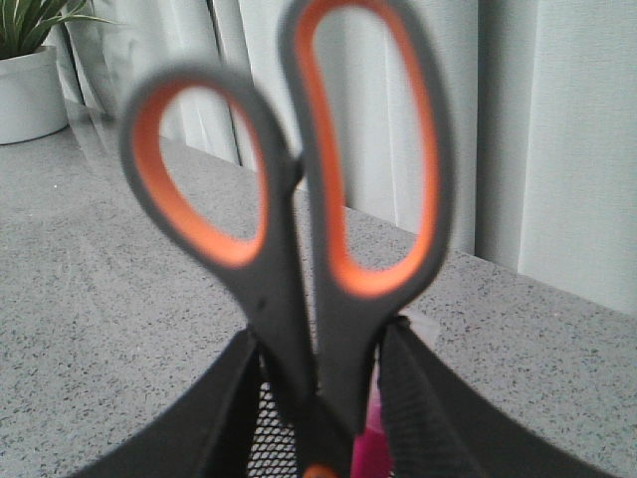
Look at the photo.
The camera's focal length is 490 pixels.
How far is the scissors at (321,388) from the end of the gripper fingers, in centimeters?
0.7
